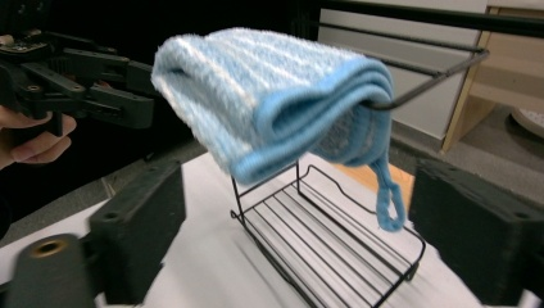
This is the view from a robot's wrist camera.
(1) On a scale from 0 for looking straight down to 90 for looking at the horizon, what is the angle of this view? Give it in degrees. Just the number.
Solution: 54
